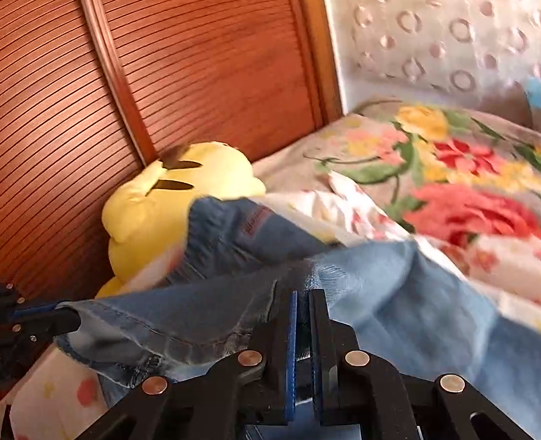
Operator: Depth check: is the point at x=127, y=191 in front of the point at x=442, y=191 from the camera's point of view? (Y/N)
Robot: Y.
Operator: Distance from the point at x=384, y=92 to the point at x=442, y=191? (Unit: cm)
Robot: 139.7 cm.
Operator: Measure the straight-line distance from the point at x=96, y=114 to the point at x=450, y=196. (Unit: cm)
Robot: 92.9 cm.
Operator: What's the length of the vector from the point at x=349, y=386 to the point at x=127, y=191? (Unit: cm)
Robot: 62.5 cm.
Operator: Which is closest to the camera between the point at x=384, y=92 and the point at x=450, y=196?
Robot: The point at x=450, y=196.
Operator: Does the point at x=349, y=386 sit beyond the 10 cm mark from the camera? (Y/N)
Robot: N.
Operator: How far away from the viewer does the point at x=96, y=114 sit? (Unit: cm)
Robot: 64.3 cm.
